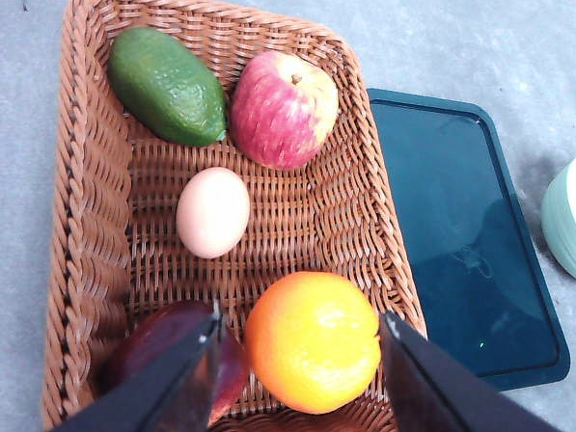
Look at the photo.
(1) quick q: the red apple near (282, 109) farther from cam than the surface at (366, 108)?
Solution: no
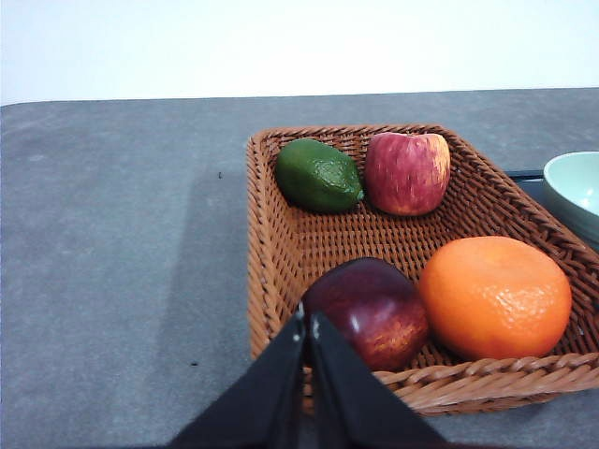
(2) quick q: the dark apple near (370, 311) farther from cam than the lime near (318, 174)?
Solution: no
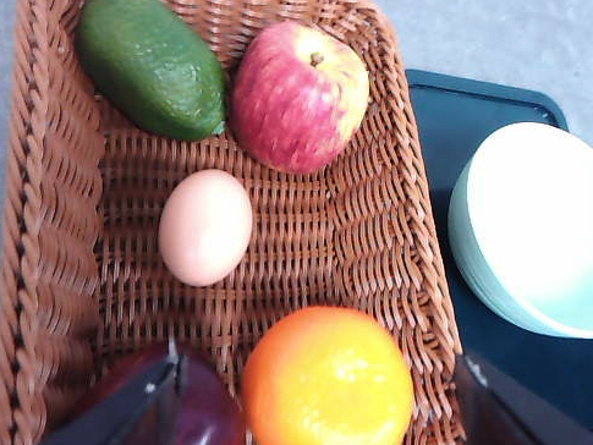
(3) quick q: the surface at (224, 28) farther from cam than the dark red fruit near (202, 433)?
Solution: yes
